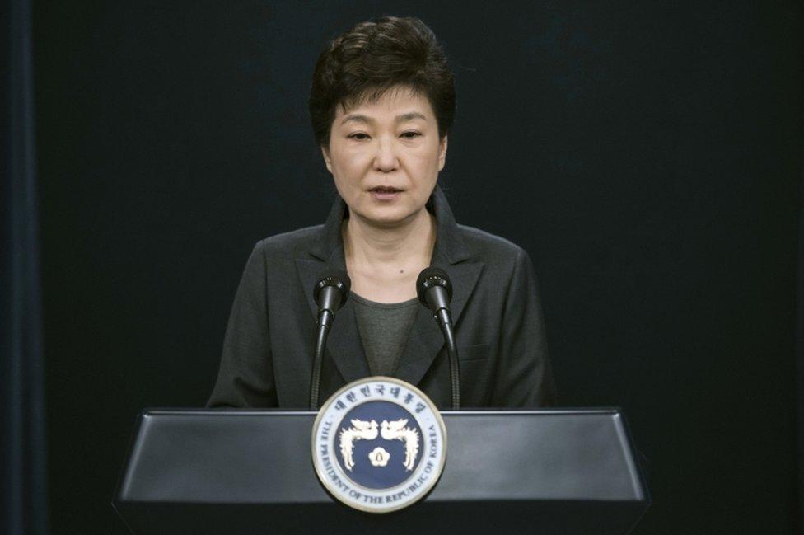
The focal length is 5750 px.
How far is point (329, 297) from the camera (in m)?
5.614
